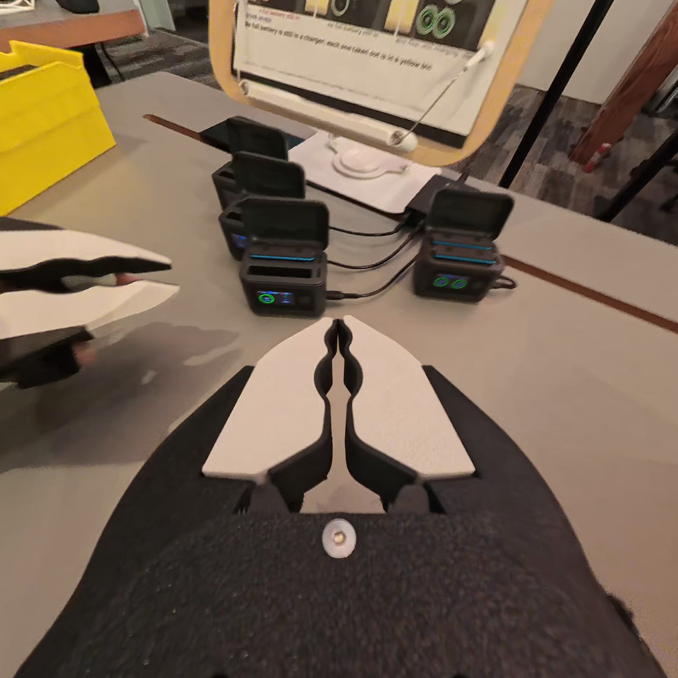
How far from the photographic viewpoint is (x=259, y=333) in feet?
0.89

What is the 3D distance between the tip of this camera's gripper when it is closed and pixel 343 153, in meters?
0.42

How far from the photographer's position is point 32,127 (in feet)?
1.10

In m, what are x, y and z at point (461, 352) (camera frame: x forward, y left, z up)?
(0.274, -0.117, -0.013)

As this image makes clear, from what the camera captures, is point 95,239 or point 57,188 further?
point 57,188

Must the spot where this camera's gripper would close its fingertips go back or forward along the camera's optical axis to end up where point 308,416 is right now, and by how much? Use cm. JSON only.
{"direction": "back", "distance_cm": 6.7}

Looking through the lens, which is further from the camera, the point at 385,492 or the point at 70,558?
the point at 70,558

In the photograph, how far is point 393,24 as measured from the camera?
0.26 meters

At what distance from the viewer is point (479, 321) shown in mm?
295

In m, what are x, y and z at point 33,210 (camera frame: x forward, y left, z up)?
(0.347, 0.373, 0.156)

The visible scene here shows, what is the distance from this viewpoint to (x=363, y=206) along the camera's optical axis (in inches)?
15.63

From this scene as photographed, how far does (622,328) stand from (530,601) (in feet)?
1.24

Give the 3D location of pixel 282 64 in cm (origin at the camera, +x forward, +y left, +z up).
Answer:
(30.6, 6.1, 29.5)

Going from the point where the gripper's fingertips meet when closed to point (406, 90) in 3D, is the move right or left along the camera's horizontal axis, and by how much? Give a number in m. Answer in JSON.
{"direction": "right", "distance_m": 0.064}

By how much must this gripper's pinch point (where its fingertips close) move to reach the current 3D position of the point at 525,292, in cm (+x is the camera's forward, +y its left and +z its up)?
(17.8, -21.1, 4.4)

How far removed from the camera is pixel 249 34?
31.0cm

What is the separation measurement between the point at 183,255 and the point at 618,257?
0.54 m

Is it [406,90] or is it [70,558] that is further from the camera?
[406,90]

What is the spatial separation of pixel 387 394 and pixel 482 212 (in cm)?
27.4

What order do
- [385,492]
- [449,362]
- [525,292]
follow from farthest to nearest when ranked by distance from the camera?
[525,292] > [449,362] > [385,492]

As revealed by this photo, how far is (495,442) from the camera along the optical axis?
0.07 meters

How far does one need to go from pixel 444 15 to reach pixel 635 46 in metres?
3.78

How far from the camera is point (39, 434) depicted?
0.21 meters

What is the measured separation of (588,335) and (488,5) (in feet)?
1.00

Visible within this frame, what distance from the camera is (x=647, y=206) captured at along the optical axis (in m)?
1.70

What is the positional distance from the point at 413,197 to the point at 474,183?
14.9 cm

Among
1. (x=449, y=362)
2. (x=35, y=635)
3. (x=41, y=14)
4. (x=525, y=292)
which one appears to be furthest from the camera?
(x=41, y=14)
